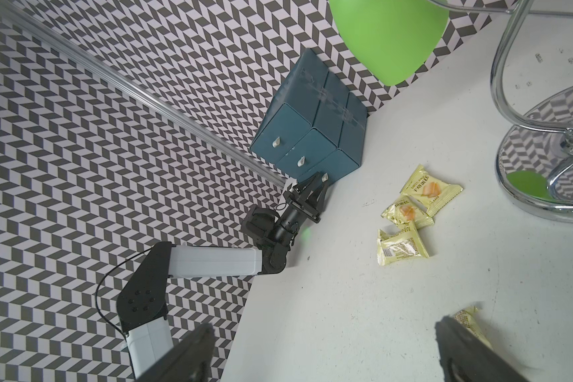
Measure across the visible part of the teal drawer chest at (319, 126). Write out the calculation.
Actual span ≈ 26.6 cm
Opposite edges: (288, 174), (346, 86)
Span in pixels = √((346 − 288)² + (174 − 86)²) = 105 px
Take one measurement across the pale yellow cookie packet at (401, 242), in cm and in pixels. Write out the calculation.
Actual span ≈ 6.4 cm
Opposite edges: (377, 247), (420, 239)
Span in pixels = √((420 − 377)² + (247 − 239)²) = 44 px
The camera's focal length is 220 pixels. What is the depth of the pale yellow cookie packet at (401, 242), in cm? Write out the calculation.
Depth = focal length × actual span ÷ span in pixels = 220 × 6.4 ÷ 44 = 32.0 cm
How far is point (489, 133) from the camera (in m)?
0.31
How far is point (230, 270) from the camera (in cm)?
49.1
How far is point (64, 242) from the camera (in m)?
0.59
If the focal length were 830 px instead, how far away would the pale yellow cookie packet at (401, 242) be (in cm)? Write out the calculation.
Depth = focal length × actual span ÷ span in pixels = 830 × 6.4 ÷ 44 = 120.7 cm
